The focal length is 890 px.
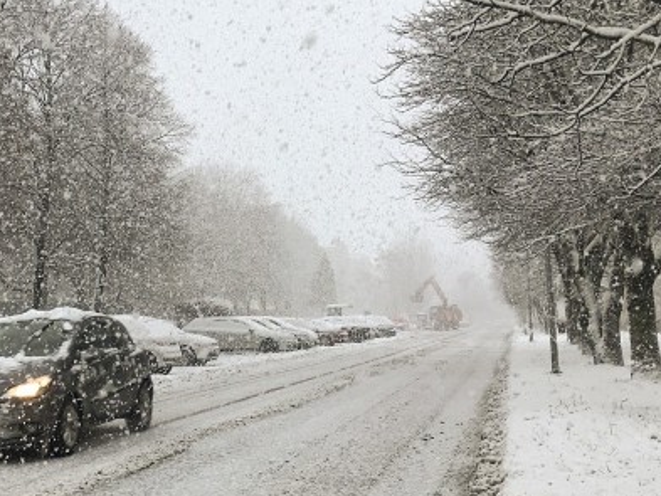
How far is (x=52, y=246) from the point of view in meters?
34.9

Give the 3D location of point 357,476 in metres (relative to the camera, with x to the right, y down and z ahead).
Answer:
(0.25, 2.35, 9.42)

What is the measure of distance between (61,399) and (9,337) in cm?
137

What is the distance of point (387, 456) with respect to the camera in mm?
10766

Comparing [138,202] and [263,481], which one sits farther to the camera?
[138,202]

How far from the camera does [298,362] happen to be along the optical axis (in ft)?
101

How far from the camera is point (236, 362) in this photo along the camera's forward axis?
31.0 metres

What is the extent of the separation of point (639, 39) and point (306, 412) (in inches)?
349

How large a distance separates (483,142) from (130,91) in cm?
1834

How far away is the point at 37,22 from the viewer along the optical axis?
3031 centimetres

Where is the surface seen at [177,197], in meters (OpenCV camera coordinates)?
(-7.02, -2.31, 40.18)

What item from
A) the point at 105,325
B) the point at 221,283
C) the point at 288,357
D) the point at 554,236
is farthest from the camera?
the point at 221,283

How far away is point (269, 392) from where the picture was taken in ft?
61.2

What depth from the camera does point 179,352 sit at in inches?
1064

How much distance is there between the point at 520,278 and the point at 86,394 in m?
40.8

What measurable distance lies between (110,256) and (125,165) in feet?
13.5

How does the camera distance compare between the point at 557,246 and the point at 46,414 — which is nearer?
the point at 46,414

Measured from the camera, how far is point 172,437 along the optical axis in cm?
1177

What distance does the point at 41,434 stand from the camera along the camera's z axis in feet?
32.0

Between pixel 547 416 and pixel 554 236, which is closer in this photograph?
pixel 547 416

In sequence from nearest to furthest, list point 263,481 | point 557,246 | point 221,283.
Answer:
point 263,481 < point 557,246 < point 221,283

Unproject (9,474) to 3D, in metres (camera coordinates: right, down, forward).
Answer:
(-3.29, 2.34, 8.87)

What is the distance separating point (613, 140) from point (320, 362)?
19.1 metres
